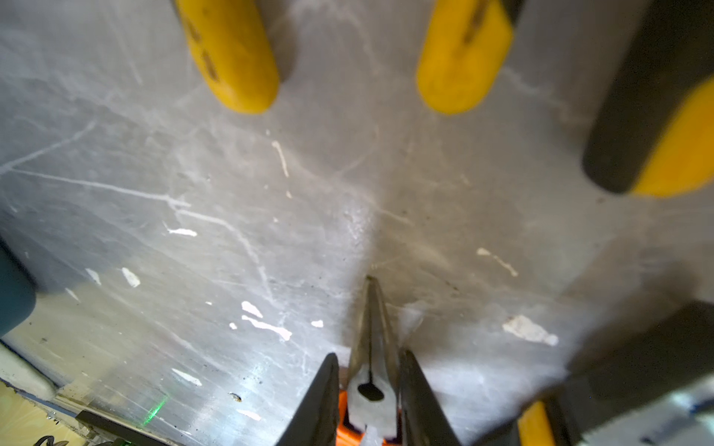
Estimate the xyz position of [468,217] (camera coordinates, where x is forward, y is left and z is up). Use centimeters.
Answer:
(6.1, -2.5, 0.2)

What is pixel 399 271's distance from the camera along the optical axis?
0.246 ft

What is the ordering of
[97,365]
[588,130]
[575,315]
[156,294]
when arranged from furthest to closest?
[97,365]
[156,294]
[575,315]
[588,130]

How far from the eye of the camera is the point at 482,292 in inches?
2.79

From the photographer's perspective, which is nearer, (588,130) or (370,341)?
(588,130)

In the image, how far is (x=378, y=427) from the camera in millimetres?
91

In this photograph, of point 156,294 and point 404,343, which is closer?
point 404,343

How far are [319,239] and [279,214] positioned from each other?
0.014m

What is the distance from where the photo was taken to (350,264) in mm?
78

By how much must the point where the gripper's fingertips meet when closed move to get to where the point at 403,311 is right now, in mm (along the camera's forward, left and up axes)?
(-12, -12, 24)

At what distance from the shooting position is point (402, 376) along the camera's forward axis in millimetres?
85

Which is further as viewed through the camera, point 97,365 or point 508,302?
point 97,365

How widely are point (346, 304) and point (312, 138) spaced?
0.054 metres

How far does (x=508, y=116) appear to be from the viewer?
0.048 meters

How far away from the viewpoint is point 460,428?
0.366ft

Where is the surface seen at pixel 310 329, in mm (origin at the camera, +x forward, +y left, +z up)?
(103, 22, -40)

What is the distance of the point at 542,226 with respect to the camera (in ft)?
0.188

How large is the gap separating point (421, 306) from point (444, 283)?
12 mm

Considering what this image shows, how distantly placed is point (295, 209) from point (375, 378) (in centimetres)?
5.1

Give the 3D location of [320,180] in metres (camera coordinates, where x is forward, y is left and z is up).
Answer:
(0.066, 0.012, 0.011)

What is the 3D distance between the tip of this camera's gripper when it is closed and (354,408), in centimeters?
1.3

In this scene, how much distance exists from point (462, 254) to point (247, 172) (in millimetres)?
63

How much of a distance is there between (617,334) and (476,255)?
0.043 meters

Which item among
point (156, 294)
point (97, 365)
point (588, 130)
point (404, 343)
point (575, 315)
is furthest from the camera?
point (97, 365)

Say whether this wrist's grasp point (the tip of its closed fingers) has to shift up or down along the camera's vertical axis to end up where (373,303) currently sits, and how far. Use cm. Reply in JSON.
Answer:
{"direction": "up", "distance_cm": 3.0}

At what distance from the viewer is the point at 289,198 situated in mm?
72

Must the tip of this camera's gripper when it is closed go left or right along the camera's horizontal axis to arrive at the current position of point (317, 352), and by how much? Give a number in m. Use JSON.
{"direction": "left", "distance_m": 0.022}
